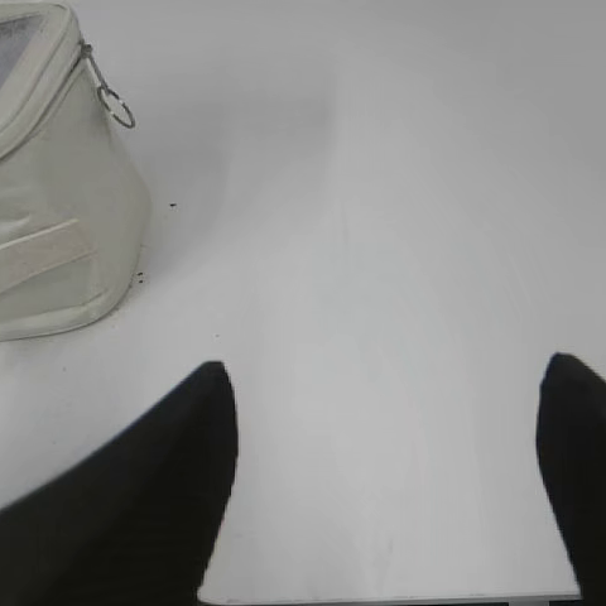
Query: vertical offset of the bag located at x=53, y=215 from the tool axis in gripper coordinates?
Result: 1.1 inches down
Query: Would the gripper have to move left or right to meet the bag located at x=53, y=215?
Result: Left
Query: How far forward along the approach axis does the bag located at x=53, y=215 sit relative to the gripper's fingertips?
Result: About 8.3 inches
